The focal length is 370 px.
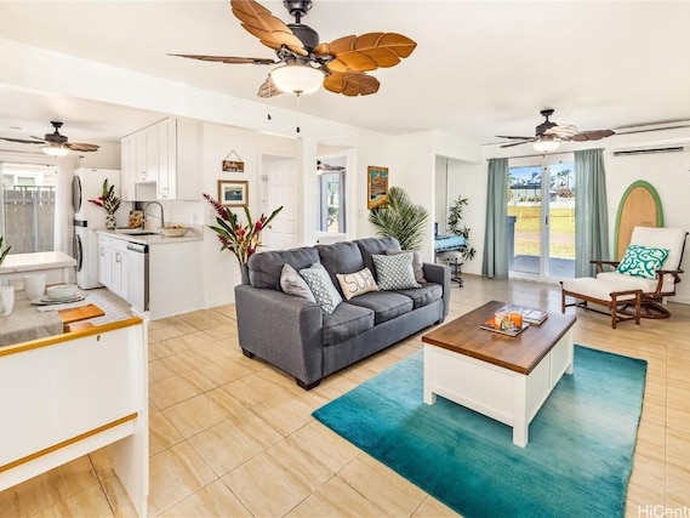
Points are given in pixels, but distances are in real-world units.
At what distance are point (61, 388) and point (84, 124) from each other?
16.7 feet

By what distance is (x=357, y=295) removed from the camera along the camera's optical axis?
3565mm

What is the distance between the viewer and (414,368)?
10.1 feet

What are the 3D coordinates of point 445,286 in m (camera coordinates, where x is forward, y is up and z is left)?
(4.20, -0.32, -1.14)

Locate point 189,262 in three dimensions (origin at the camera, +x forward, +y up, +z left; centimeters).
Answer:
(477, -5, 198)

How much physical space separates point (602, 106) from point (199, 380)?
526 centimetres

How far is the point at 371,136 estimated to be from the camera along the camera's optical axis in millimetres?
6065

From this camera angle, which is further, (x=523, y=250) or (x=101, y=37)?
(x=523, y=250)

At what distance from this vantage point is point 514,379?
6.92ft

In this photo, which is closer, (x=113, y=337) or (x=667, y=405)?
(x=113, y=337)

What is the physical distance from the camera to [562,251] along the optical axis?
6434 millimetres

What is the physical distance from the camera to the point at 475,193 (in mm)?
7293

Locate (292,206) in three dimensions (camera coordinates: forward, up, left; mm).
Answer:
(6167, 863, 857)

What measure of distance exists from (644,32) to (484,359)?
8.36ft

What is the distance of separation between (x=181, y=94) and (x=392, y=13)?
2.36m

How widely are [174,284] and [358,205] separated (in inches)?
117

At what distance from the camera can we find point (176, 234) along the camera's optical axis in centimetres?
488

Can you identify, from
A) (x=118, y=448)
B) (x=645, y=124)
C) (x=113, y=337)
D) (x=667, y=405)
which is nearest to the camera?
(x=113, y=337)

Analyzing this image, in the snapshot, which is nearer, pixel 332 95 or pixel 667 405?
pixel 667 405

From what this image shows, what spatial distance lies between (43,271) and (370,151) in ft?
15.4

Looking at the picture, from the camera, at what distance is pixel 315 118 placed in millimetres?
5130

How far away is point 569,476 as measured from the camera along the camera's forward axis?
185 cm

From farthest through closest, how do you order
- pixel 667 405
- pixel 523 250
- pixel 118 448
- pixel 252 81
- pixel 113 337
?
pixel 523 250 → pixel 252 81 → pixel 667 405 → pixel 118 448 → pixel 113 337
